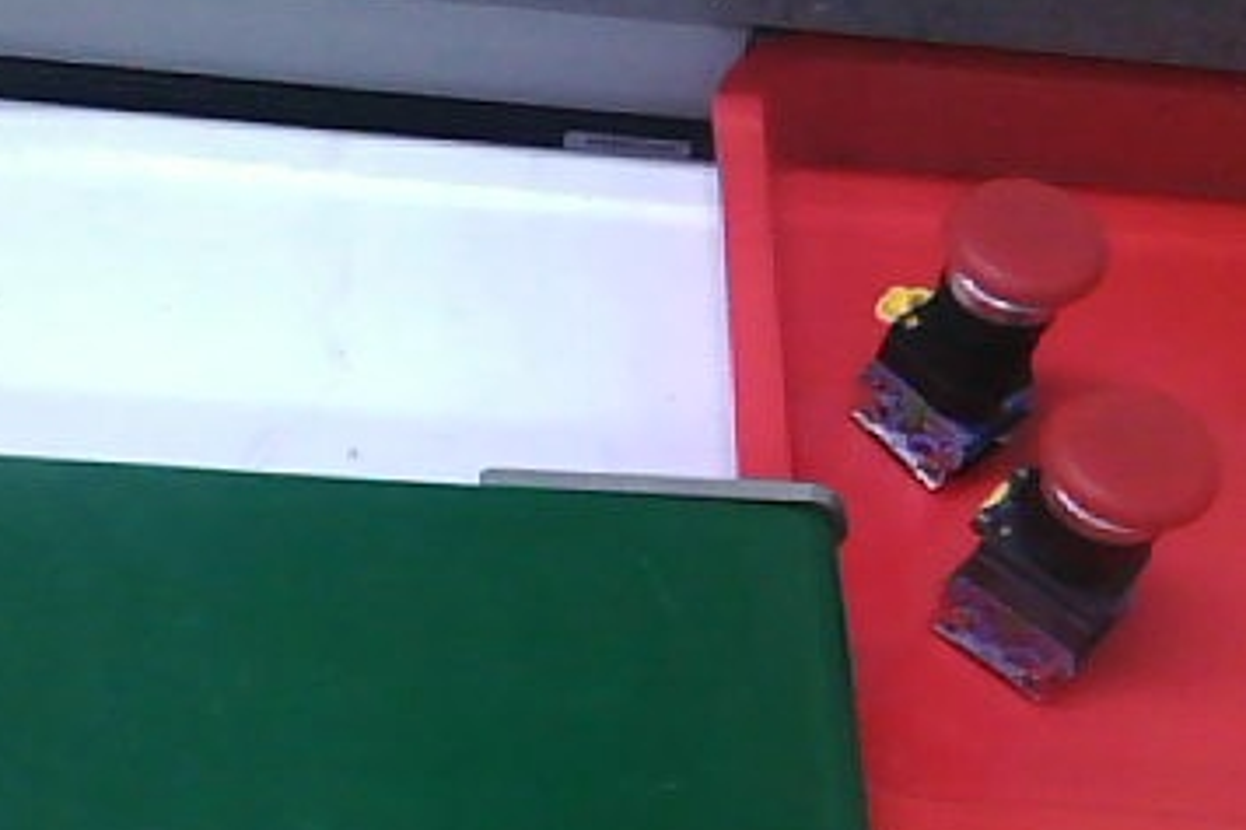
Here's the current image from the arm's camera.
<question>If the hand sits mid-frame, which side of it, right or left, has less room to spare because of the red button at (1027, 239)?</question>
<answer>right</answer>
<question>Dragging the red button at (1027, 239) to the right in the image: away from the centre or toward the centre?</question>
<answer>away from the centre</answer>
